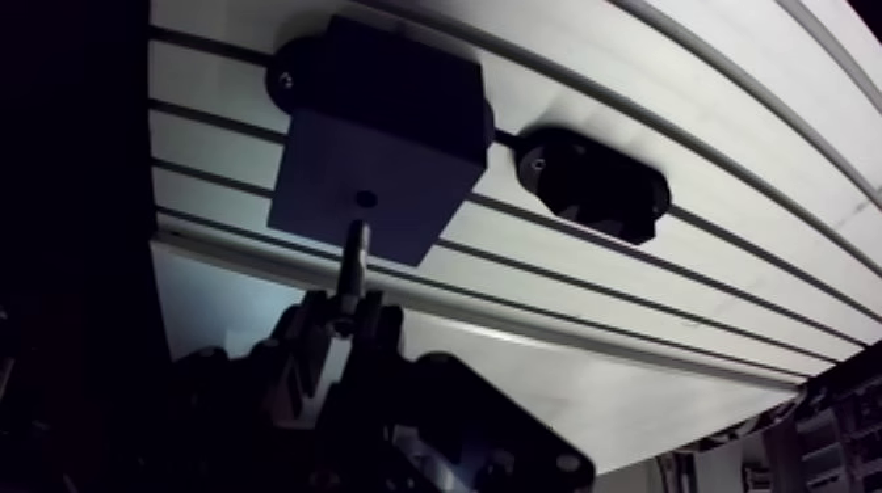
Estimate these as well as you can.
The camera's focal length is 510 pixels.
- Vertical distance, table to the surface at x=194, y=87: 0in
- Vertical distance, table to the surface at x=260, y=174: 0in
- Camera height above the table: 8in
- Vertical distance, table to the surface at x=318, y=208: 3in
